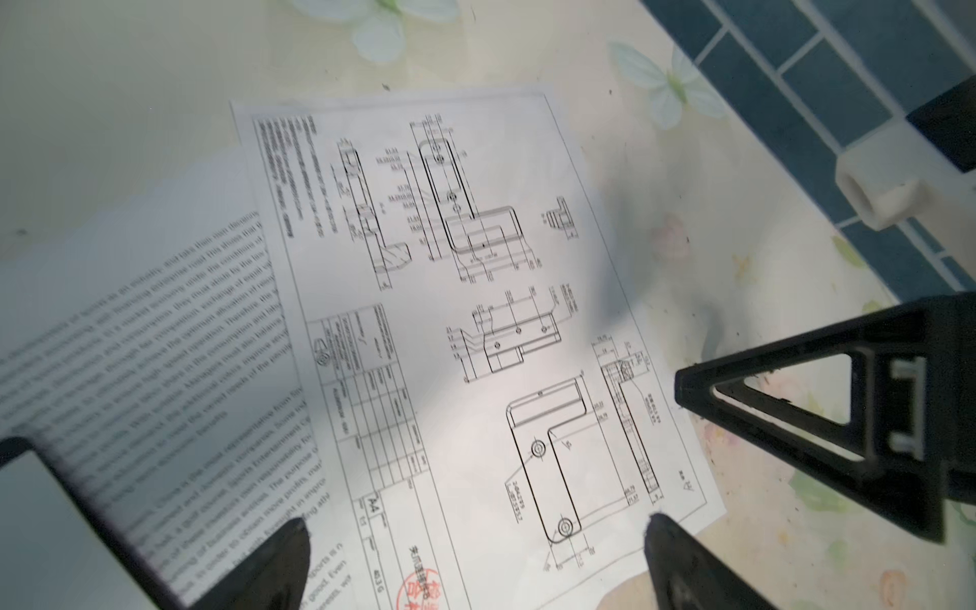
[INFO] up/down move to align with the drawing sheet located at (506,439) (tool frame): down: 2 in
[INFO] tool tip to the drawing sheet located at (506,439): 4 in
